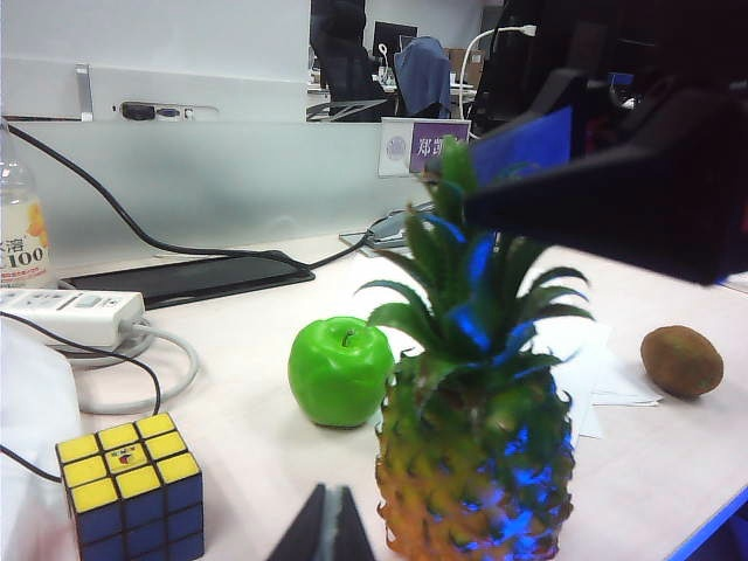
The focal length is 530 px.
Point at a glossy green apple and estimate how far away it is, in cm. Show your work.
Pixel: (341, 361)
Edge pixels: (340, 317), (340, 426)
Span in pixels = 426 - 317 = 109 px
True span ≈ 7.9 cm
Distance from the camera = focal length · true span / span in pixels = 530 · 7.9 / 109 = 38.4 cm
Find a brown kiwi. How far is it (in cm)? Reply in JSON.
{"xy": [684, 365], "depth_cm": 45.6}
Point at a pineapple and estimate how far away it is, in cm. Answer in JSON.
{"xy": [476, 458], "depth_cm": 23.1}
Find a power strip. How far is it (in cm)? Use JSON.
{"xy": [84, 316], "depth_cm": 43.2}
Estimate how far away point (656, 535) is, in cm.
32.6
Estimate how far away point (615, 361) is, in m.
0.520
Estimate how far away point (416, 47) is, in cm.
350.0
